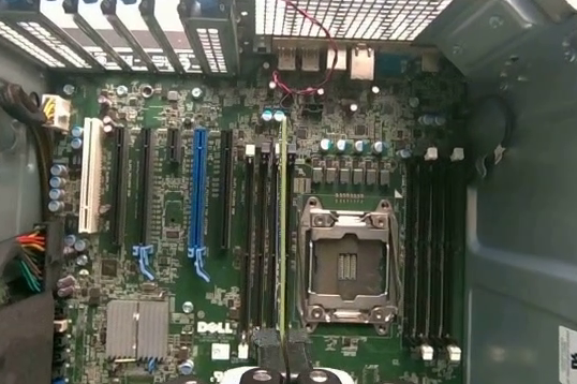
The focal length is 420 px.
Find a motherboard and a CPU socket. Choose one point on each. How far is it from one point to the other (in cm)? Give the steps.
Motherboard: pixel (230, 208), depth ≈ 32.4 cm
CPU socket: pixel (349, 282), depth ≈ 32.3 cm
Gap in the image plane ≈ 10.7 cm
Depth gap = 32.4 − 32.3 = 0.1 cm
Straight-line distance = √(gap in the image plane² + depth gap²) = √(10.7² + 0.1²) = 10.7 cm
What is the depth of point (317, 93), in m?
0.33
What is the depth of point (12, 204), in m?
0.29
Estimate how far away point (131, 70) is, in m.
0.32
